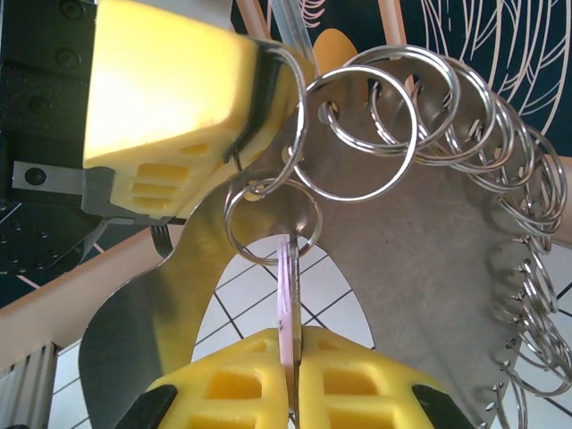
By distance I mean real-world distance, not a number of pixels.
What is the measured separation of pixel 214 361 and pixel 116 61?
61 mm

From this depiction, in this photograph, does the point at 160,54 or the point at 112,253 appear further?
the point at 112,253

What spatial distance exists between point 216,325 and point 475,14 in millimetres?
558

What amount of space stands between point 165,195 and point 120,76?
0.031 metres

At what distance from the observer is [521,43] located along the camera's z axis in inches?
15.74

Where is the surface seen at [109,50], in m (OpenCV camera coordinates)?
(-0.032, -0.031, 0.064)

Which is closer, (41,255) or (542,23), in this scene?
(41,255)

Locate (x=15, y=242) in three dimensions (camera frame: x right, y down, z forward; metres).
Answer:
(-0.153, 0.014, 0.198)

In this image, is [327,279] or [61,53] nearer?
[61,53]

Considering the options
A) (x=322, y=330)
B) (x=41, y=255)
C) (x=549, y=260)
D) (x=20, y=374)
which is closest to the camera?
(x=322, y=330)

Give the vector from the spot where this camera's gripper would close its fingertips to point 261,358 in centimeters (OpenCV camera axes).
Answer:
(-0.7, -0.5, -2.0)

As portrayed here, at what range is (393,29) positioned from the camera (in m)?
0.538

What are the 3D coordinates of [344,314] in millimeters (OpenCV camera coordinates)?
(82, 133, 490)

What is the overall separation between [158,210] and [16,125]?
5.5 centimetres

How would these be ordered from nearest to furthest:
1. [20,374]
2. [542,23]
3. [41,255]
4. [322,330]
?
[322,330] < [41,255] < [542,23] < [20,374]

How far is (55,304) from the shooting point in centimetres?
68.1

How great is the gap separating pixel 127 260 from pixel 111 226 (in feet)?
0.255

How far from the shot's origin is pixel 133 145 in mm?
65

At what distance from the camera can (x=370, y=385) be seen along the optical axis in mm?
69

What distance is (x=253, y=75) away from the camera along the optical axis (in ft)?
0.190

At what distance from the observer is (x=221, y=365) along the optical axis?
0.071 m

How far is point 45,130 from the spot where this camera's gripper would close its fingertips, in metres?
0.102

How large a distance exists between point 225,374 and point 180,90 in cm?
5.4

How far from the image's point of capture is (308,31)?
2.359ft

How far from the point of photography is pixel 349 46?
64.3cm

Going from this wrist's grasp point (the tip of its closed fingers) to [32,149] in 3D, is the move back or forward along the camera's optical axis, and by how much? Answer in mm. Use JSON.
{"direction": "forward", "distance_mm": 21}

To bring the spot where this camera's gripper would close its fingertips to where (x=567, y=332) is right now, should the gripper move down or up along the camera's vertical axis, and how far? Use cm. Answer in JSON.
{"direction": "down", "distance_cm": 8.4}
